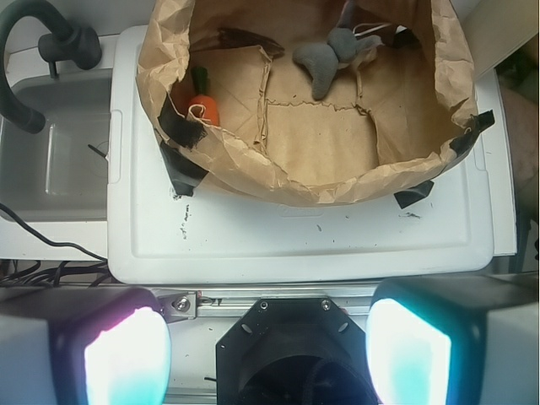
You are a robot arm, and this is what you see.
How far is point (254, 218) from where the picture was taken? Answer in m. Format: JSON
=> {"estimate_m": 0.286}
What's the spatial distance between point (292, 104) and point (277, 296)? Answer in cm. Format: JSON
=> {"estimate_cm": 20.3}
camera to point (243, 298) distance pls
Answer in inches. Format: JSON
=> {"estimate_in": 11.1}
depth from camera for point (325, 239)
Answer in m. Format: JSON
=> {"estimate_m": 0.282}
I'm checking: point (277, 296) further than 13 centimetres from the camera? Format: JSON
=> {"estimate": true}
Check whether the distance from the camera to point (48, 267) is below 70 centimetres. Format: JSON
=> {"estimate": true}
